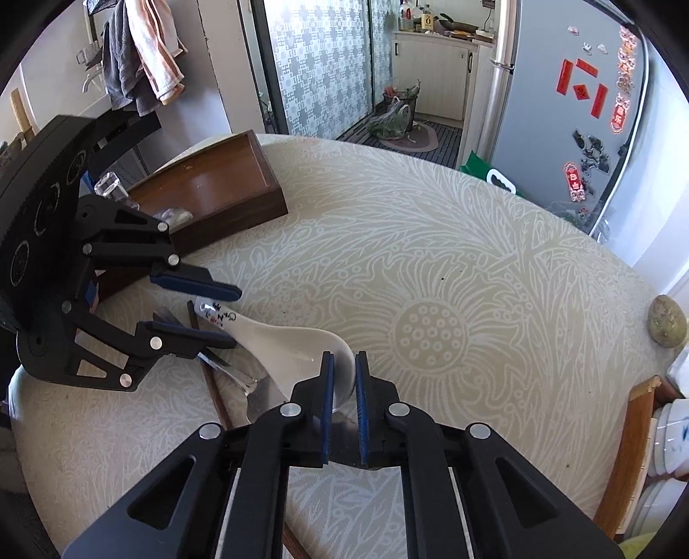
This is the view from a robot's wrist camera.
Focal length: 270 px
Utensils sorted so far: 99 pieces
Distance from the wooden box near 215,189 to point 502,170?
698 mm

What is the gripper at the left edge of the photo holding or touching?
A white spoon

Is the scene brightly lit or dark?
Brightly lit

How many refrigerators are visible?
One

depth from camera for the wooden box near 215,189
243 mm

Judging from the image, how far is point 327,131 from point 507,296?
1229 mm

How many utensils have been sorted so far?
99 pieces

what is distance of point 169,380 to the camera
142 mm

